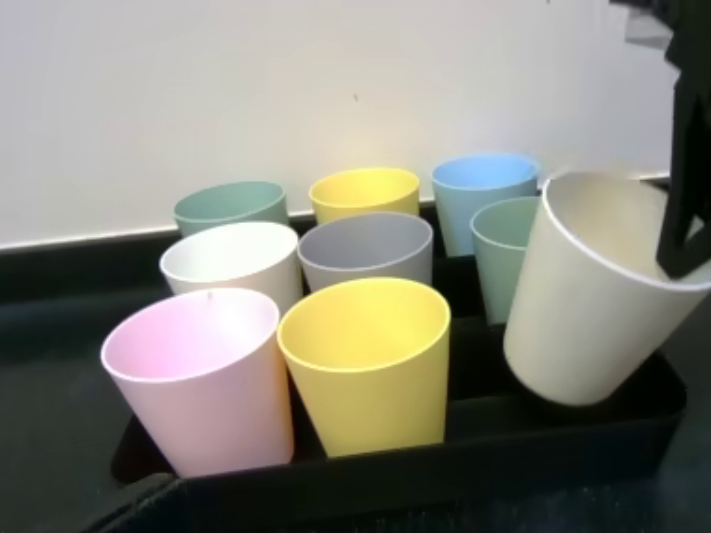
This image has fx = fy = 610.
Which side edge of the frame is the pink cup seen at (191,356) closest to: right or left?
left

With the photo rotated by one half turn, is the yellow cup seen at (362,333) to the right or left of the pink cup seen at (191,356)?
left

To push the white cup seen at (599,309) closer to the yellow cup seen at (362,333), which way in the camera image should the gripper shove it, right or left?
left

